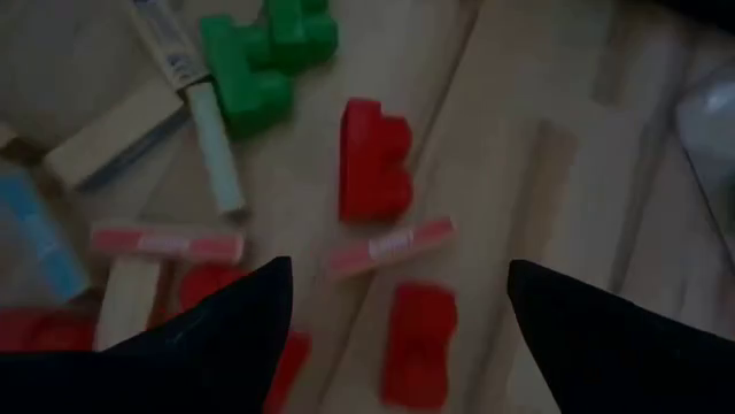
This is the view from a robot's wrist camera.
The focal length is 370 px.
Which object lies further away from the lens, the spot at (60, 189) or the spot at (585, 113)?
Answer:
spot at (585, 113)
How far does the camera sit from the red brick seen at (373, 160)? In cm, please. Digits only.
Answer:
21.0
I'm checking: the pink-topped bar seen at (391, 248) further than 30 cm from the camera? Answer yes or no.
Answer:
No
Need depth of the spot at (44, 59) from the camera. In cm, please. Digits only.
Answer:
23.2
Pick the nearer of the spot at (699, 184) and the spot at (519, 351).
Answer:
spot at (519, 351)
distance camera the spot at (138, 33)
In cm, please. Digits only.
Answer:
24.1
